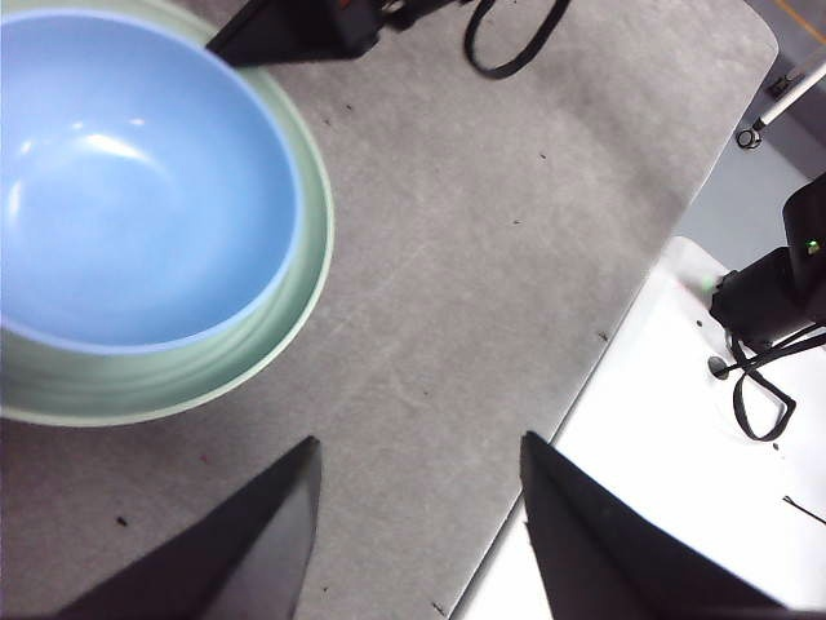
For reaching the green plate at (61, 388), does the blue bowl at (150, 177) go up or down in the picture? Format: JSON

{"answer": "down"}

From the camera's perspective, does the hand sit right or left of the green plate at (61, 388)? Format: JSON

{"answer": "right"}

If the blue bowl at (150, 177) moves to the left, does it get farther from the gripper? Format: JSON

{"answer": true}

